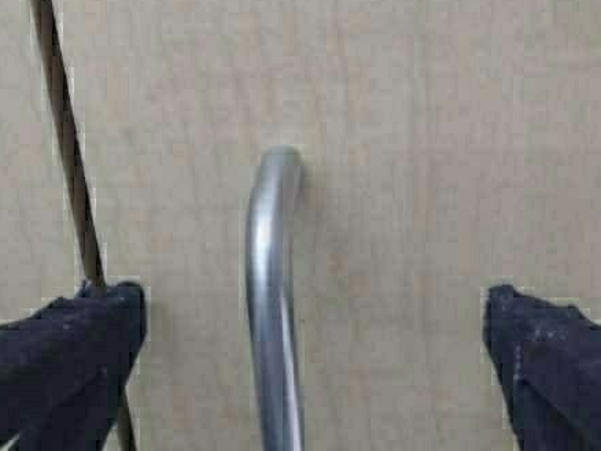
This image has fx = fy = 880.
The range from the camera to the surface at [21, 305] is 19.7 cm.
The surface at [309, 374] lies at roughly 19.6 cm from the camera.
Looking through the camera, the surface at [280, 322] is about 15.1 cm away.
Measured in 3D, the distance from the surface at [309, 374] to the surface at [280, 322] is 4.9 cm.
